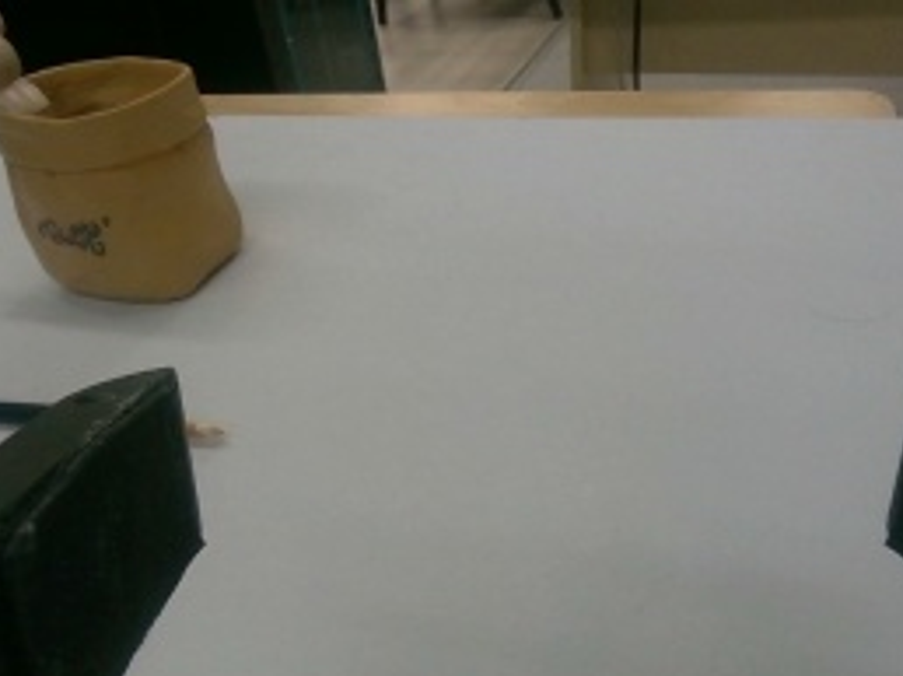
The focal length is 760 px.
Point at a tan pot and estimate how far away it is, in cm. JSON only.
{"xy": [127, 208], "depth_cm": 28.3}
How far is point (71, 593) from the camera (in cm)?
6.9
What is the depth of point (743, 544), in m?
0.187
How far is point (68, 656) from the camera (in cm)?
6.8
